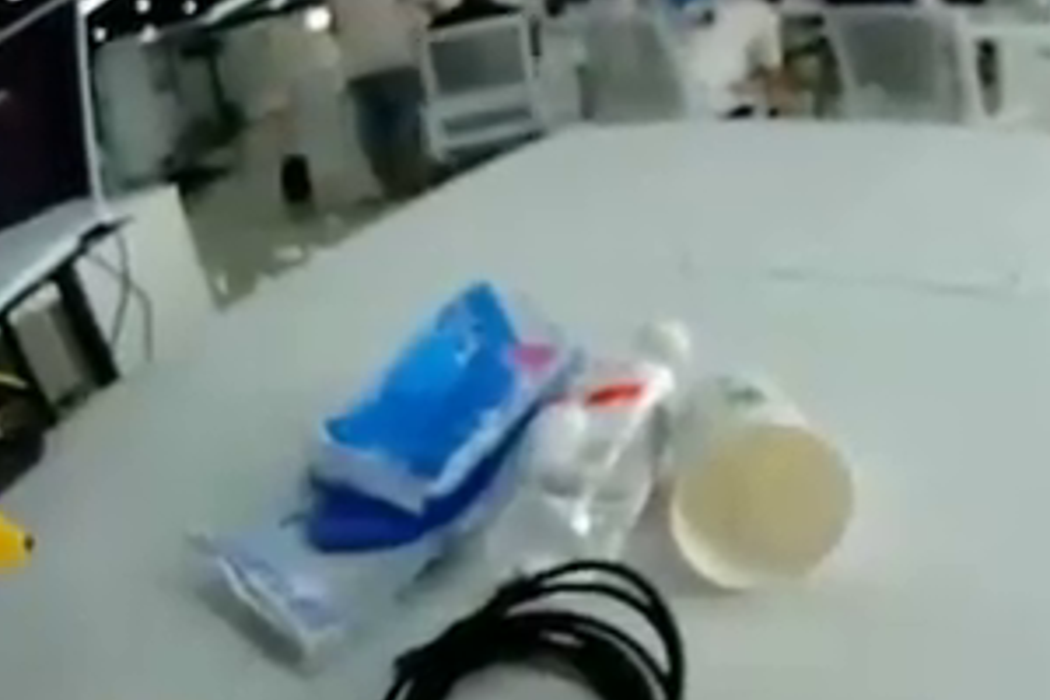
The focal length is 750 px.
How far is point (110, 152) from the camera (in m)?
4.18
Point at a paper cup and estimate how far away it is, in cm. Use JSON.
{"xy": [757, 484], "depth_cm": 27.0}
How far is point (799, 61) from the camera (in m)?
2.54
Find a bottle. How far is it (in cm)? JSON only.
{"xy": [596, 442], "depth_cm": 30.4}
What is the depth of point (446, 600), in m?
0.30
